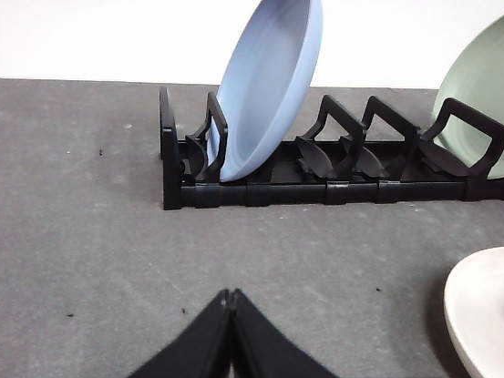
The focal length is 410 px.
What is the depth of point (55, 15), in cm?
62.3
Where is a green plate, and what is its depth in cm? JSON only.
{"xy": [479, 79], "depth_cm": 49.9}
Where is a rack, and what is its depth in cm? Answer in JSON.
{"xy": [349, 168], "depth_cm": 40.7}
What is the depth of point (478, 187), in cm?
43.5
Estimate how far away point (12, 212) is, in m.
0.36
